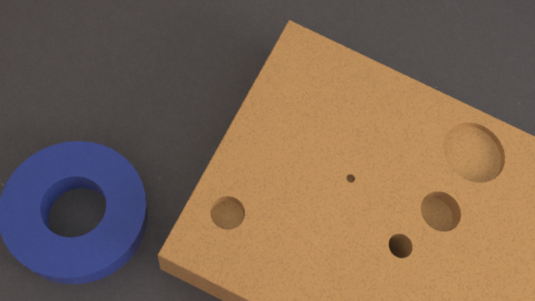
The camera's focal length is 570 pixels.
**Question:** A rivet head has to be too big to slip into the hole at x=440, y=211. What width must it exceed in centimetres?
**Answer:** 2.2

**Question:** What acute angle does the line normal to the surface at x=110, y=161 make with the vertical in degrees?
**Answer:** 0

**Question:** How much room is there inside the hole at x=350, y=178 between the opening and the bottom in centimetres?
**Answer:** 0.4

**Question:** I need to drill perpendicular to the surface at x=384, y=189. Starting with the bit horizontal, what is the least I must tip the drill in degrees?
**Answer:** 90

